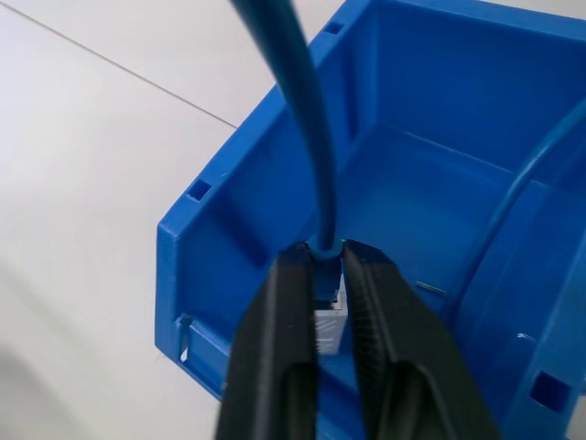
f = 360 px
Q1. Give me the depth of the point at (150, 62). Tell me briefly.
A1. In camera coordinates, the point at (150, 62) has a depth of 294 mm.

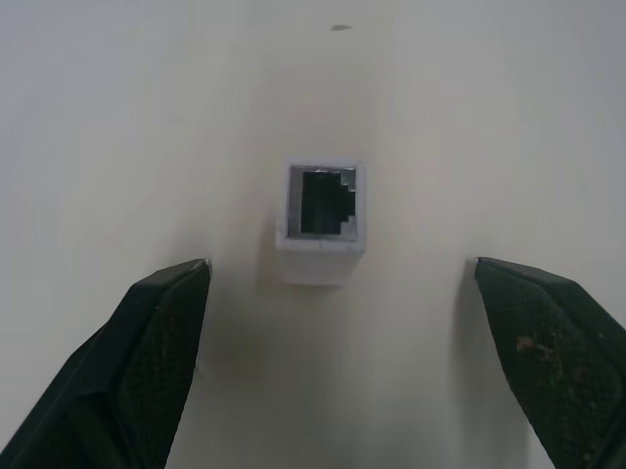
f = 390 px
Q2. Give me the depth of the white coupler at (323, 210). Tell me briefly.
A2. In camera coordinates, the white coupler at (323, 210) has a depth of 83 mm.

